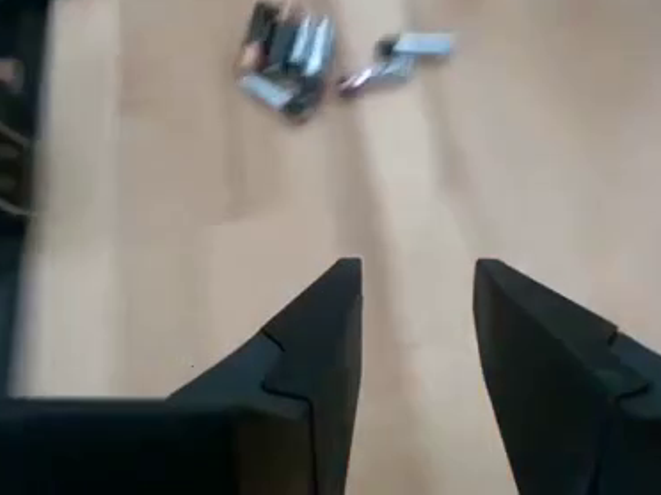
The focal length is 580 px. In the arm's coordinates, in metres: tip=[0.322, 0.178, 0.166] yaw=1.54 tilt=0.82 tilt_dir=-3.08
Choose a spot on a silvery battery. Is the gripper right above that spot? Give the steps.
Silvery battery: at (254, 84)
Where the gripper would land: (426, 383)
Offset right in the picture: about -0.091 m
Offset up in the picture: about 0.162 m
Picture right, in the arm's axes = (cos(yaw), sin(yaw)) = (cos(1.54), sin(1.54)) = (0.031, 1.000)
Picture up, in the arm's axes = (-sin(yaw), cos(yaw)) = (-1.000, 0.031)
Move = offset right * picture right + offset up * picture up = -0.091 * (0.031, 1.000) + 0.162 * (-1.000, 0.031) = (-0.165, -0.086) m
Target = tip + move = (0.322, 0.178) + (-0.165, -0.086) = (0.157, 0.092) m
Length of the move = sqrt((-0.165)^2 + (-0.086)^2) = 0.186 m
Lined up (within 0.02 m)? 0.186 >= 0.02, so no
